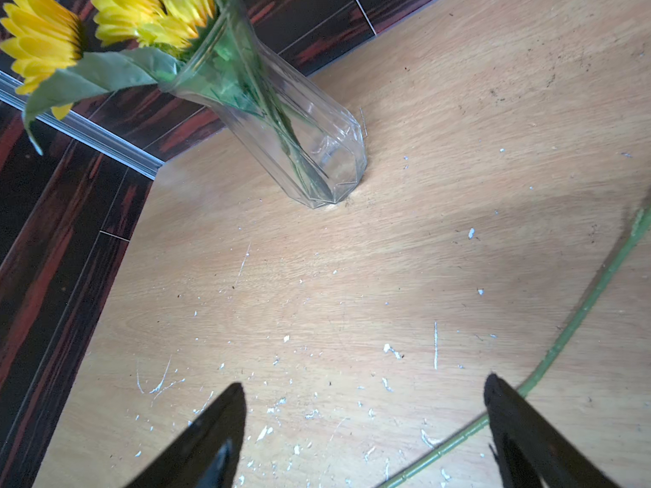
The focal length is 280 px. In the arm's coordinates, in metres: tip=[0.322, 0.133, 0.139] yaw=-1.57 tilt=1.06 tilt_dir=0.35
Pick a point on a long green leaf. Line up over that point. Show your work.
Long green leaf: at (106, 72)
Where the gripper would land: (463, 398)
Gap right in the image ≈ -0.147 m
Gap up in the image ≈ 0.173 m
Image right, in the arm's axes = (cos(yaw), sin(yaw)) = (cos(-1.57), sin(-1.57)) = (0.001, -1.000)
Image up, in the arm's axes = (-sin(yaw), cos(yaw)) = (1.000, 0.001)
Move = gap right * image right + gap up * image up = -0.147 * (0.001, -1.000) + 0.173 * (1.000, 0.001) = (0.173, 0.147) m
New position = tip + move = (0.322, 0.133) + (0.173, 0.147) = (0.495, 0.280) m
Distance to move = sqrt(0.173^2 + 0.147^2) = 0.227 m
Already lined up (within 0.02 m)? 0.227 >= 0.02, so no
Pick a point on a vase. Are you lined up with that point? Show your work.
Vase: at (299, 132)
Where the gripper would land: (463, 398)
Gap right in the image ≈ -0.098 m
Gap up in the image ≈ 0.209 m
Image right, in the arm's axes = (cos(yaw), sin(yaw)) = (cos(-1.57), sin(-1.57)) = (0.001, -1.000)
Image up, in the arm's axes = (-sin(yaw), cos(yaw)) = (1.000, 0.001)
Move = gap right * image right + gap up * image up = -0.098 * (0.001, -1.000) + 0.209 * (1.000, 0.001) = (0.209, 0.098) m
New position = tip + move = (0.322, 0.133) + (0.209, 0.098) = (0.531, 0.231) m
Distance to move = sqrt(0.209^2 + 0.098^2) = 0.231 m
Lined up (within 0.02 m)? 0.231 >= 0.02, so no
